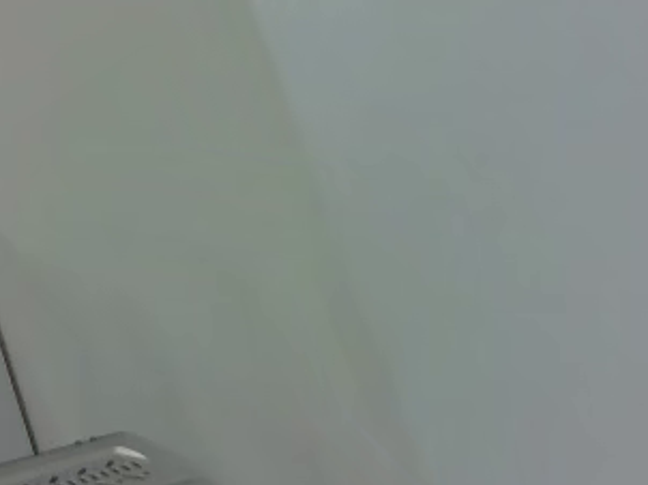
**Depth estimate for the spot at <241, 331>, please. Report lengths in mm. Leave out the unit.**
1310

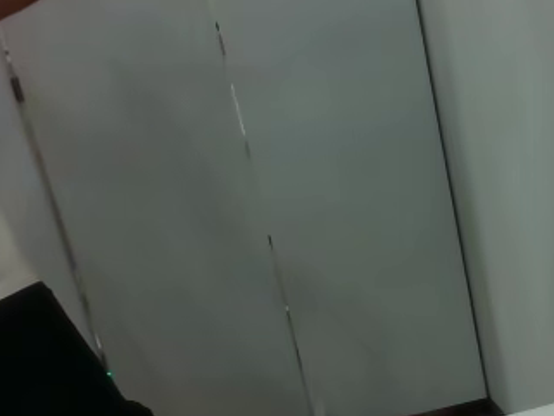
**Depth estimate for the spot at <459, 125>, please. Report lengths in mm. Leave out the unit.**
1786

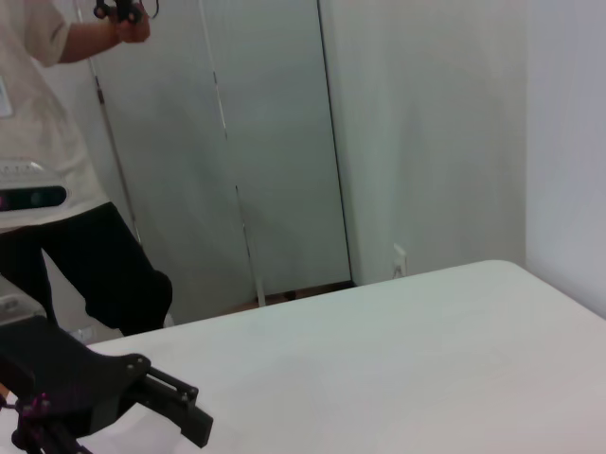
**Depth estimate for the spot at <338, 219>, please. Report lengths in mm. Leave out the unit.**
2075

